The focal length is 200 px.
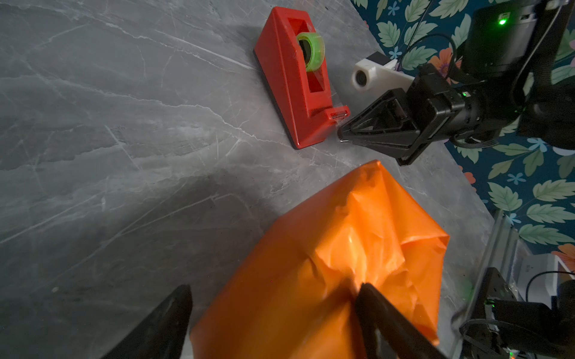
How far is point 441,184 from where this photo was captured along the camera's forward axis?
460 millimetres

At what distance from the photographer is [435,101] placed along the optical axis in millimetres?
196

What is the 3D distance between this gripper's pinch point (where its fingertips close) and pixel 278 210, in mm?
135

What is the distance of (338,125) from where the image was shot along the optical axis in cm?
25.1

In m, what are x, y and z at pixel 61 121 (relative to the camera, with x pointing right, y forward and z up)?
(-0.184, 0.170, 0.047)

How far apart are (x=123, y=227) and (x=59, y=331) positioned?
0.223 ft

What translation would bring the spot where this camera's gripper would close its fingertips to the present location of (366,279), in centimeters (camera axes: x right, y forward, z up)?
(4.0, -0.5, 0.8)

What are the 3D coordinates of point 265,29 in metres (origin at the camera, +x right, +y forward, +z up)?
(-0.016, 0.255, 0.178)

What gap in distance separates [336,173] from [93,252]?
266mm

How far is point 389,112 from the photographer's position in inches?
8.80

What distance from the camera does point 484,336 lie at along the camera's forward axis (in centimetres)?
29.7

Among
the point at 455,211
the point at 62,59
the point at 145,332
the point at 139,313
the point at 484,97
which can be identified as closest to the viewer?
the point at 145,332

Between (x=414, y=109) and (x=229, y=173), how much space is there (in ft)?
0.684

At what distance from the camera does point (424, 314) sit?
92 mm

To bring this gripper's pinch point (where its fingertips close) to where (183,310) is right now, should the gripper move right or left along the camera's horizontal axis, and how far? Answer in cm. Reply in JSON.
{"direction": "left", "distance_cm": 4.1}

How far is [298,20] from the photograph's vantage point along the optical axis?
0.255m

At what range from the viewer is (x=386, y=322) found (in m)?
0.071

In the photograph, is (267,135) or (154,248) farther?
(267,135)

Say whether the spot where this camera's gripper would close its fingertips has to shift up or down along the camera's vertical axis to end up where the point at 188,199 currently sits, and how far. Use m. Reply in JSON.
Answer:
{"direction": "up", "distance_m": 0.032}

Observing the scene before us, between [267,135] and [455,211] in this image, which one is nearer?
[267,135]

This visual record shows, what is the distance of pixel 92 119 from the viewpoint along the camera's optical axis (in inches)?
7.10

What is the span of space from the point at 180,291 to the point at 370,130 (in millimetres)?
226

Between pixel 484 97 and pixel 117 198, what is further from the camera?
pixel 484 97

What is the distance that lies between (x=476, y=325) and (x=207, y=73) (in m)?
0.514

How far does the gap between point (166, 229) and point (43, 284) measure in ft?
0.256

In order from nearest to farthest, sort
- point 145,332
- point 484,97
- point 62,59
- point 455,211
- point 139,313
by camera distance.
point 145,332
point 139,313
point 62,59
point 484,97
point 455,211

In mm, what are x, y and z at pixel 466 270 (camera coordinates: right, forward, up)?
(359, 382, -162)
